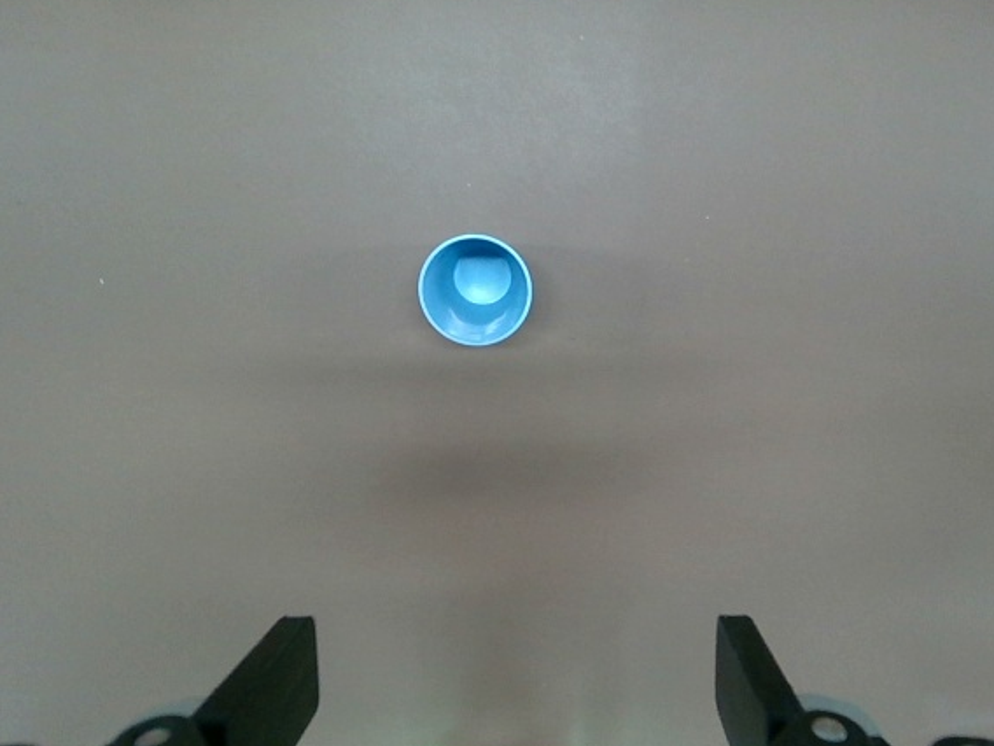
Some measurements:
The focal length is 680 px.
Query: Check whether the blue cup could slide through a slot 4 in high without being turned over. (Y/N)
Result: Y
